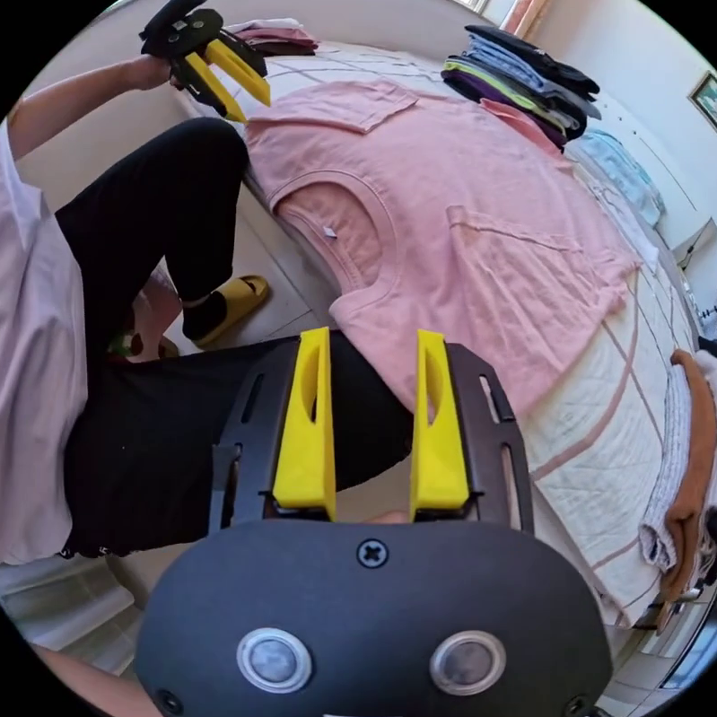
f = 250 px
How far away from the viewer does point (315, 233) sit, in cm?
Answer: Seen from the camera, point (315, 233) lies at a depth of 26.9 centimetres.
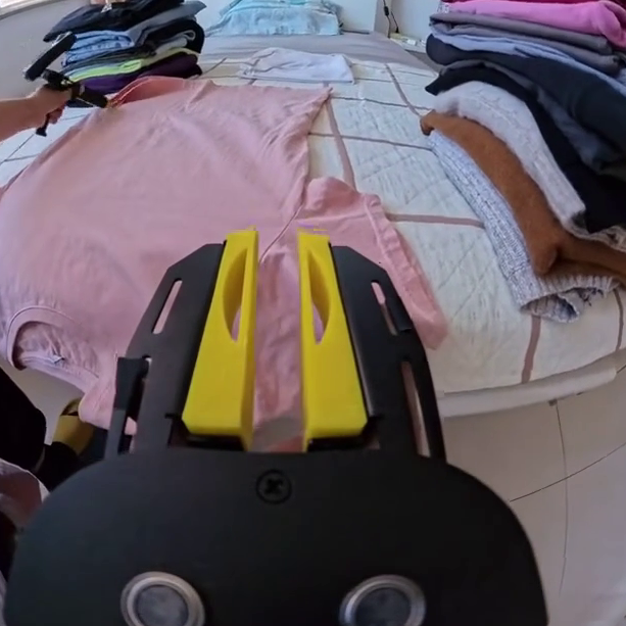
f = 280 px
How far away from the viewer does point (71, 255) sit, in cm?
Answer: Seen from the camera, point (71, 255) lies at a depth of 24.5 centimetres.
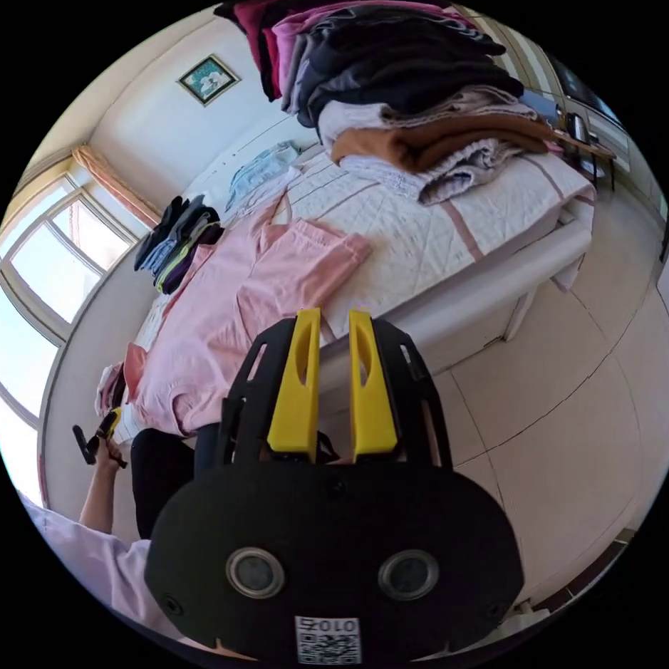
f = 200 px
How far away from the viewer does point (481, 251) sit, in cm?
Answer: Seen from the camera, point (481, 251) lies at a depth of 17.5 centimetres.
